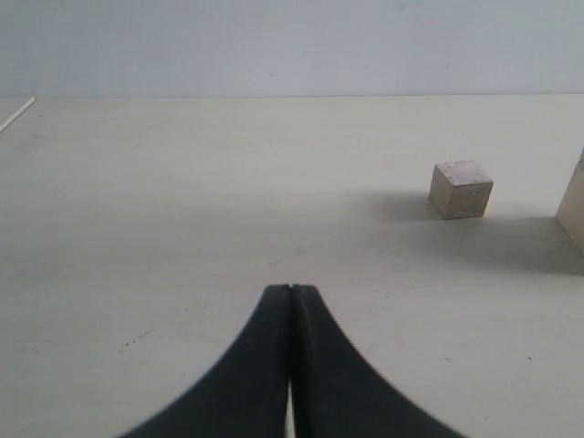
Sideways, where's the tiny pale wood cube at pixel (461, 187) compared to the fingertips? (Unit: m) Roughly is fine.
Right: 0.15 m

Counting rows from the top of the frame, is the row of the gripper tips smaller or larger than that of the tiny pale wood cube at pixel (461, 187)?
Larger

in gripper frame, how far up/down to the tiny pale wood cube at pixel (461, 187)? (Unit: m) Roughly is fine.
Down: 0.06 m

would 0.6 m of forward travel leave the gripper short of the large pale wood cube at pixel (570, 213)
No

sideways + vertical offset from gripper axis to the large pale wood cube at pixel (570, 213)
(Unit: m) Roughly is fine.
Right: 0.25 m; down: 0.08 m

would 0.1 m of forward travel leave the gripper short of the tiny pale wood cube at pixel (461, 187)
Yes

